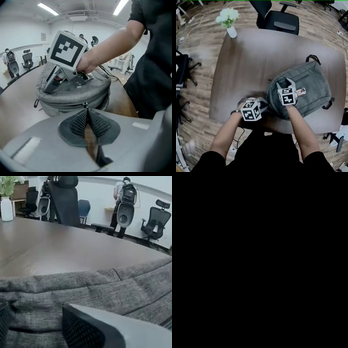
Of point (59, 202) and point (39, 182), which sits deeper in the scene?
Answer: Point (39, 182)
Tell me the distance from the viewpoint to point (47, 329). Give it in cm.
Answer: 9.6 cm
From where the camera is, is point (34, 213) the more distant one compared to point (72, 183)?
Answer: Yep
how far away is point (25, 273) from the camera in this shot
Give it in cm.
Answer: 16.5 cm
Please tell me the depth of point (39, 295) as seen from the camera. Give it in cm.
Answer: 10.3 cm
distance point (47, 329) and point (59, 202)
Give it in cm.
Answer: 82.0 cm
